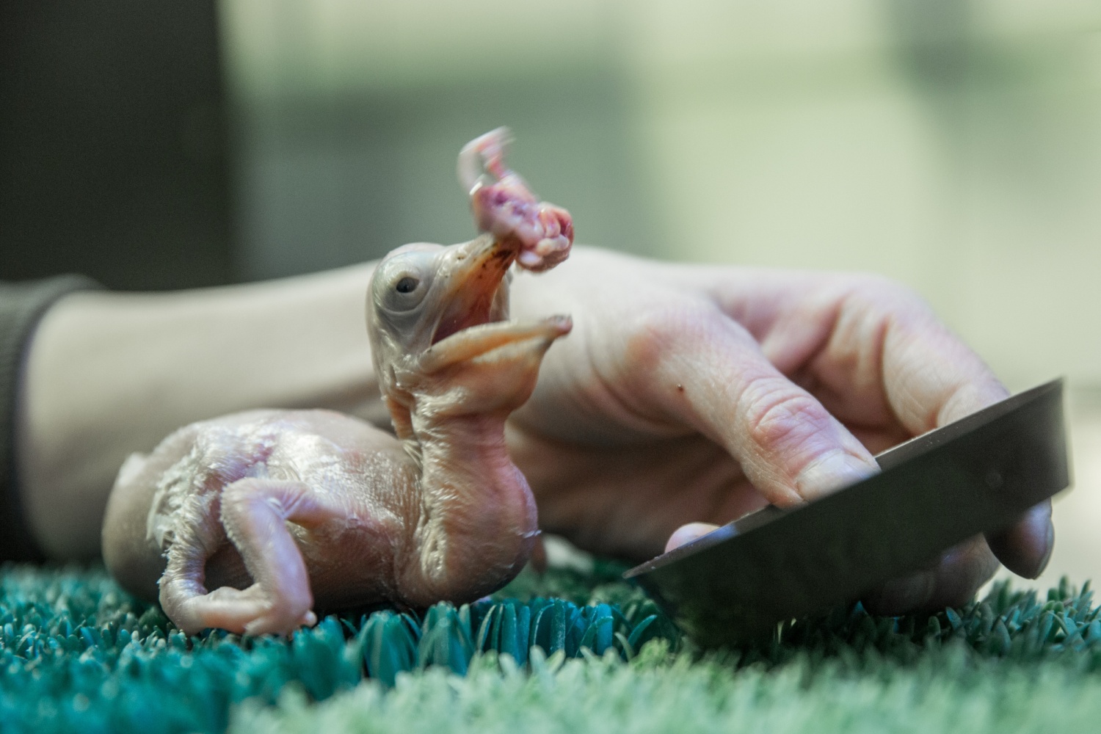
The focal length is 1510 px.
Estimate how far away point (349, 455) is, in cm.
37.4
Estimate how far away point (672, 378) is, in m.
0.415
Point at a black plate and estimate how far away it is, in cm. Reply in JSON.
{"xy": [865, 525], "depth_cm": 32.3}
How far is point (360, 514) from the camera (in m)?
0.362
